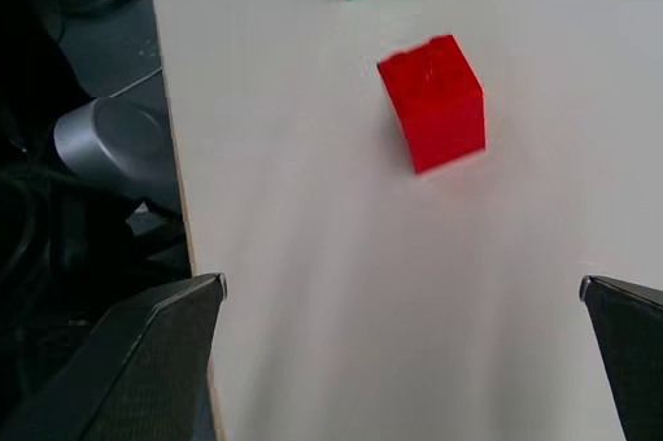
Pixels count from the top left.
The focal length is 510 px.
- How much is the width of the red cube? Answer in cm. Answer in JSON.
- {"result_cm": 2.9}
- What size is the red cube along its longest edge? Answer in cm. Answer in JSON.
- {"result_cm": 4.4}
